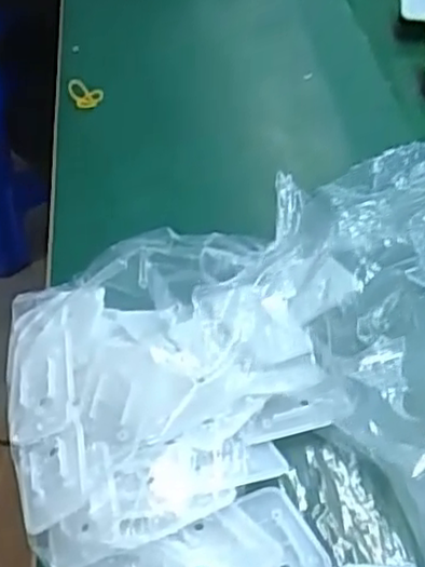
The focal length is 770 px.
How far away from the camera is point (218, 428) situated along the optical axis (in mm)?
409

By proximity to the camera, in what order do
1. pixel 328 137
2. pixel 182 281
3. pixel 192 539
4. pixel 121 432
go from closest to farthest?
pixel 192 539 < pixel 121 432 < pixel 182 281 < pixel 328 137

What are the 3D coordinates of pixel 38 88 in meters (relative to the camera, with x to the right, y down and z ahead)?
(-0.292, -0.321, 1.344)

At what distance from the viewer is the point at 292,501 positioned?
40.1cm

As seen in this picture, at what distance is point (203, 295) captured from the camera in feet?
1.401

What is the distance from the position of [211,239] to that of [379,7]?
1.514ft

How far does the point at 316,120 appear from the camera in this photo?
26.07 inches

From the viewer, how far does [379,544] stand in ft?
1.261

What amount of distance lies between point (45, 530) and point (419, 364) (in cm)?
20.4

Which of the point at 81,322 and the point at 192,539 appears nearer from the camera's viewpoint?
the point at 192,539

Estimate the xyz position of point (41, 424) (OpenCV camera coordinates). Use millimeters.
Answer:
(-95, 79, 424)

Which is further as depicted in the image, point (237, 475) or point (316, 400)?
point (316, 400)

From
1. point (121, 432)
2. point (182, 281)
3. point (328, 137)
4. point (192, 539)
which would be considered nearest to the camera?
point (192, 539)

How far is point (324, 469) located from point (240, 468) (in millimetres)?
49

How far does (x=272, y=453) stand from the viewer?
41.9cm

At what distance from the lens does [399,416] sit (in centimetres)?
29.4

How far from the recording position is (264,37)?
737mm

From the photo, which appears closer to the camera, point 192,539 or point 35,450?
point 192,539

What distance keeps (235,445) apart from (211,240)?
11.5cm

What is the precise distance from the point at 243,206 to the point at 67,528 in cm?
37.7

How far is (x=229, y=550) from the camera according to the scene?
0.368 metres

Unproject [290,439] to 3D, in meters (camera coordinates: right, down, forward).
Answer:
(0.044, 0.087, 0.428)

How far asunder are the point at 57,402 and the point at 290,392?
0.433 feet
